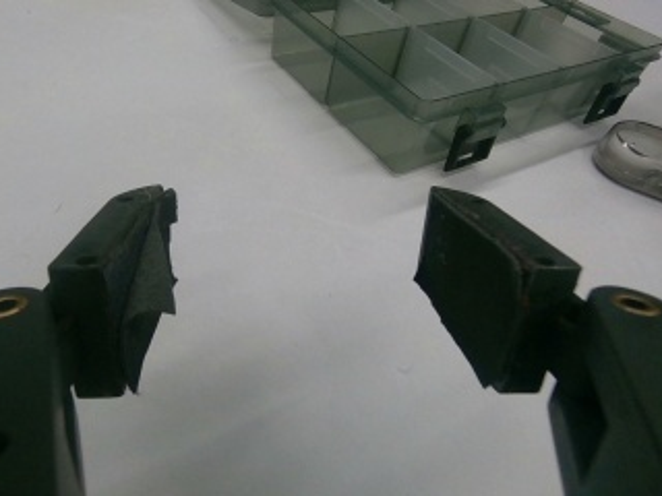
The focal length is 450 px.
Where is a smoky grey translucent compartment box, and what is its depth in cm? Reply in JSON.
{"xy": [441, 77], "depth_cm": 22.8}
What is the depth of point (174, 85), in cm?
25.0
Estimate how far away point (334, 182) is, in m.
0.21
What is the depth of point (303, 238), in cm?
18.6
